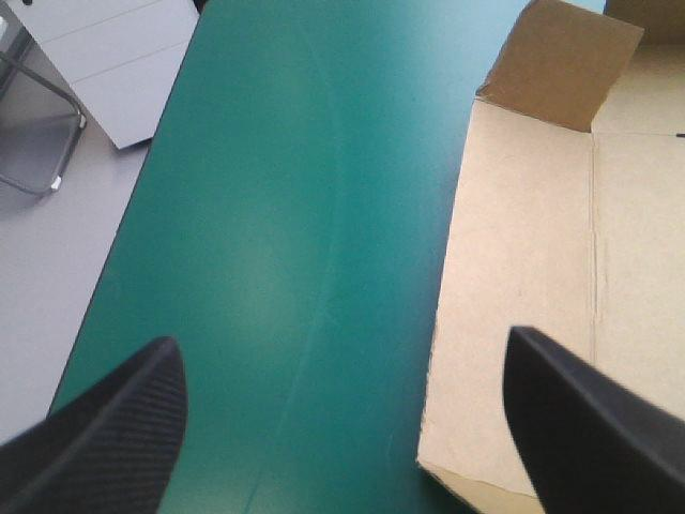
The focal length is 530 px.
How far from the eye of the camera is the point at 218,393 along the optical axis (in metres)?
0.355

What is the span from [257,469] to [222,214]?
205 millimetres

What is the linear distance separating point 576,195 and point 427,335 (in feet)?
0.502

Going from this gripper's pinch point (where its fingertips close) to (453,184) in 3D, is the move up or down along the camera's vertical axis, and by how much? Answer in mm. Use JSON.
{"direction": "up", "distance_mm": 68}

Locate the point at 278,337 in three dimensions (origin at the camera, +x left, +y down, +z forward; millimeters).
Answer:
(41, 75, 370)

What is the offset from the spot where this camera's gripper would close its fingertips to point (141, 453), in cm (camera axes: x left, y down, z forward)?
(3.7, 0.9, -2.3)

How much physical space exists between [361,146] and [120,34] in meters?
1.103

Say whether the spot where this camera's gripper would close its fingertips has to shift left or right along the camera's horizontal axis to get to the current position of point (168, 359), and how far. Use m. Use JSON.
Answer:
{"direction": "left", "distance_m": 0.036}

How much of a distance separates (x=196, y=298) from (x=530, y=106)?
0.299 metres

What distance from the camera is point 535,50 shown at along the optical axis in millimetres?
386

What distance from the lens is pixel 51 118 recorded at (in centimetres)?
177.1

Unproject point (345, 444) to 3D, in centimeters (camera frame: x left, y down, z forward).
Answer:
(-0.4, 13.0, 32.1)

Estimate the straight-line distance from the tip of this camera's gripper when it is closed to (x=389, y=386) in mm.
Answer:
228

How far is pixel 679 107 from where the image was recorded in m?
0.414

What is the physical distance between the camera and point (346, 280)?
1.263 ft

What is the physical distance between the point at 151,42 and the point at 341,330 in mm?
1228

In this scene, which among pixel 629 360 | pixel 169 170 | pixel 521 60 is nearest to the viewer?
pixel 629 360

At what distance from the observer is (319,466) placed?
31.8 centimetres

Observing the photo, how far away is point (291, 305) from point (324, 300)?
0.025 m

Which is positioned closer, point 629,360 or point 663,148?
point 629,360

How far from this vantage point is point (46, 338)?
1.318 m

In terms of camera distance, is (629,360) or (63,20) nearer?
(629,360)

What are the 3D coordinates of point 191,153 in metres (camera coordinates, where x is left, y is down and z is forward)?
(0.136, -0.072, 0.492)

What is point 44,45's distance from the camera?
1.279m

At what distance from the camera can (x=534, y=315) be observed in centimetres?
34.2

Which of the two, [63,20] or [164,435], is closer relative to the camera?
[164,435]

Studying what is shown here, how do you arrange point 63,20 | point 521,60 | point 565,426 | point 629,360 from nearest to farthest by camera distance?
point 565,426, point 629,360, point 521,60, point 63,20
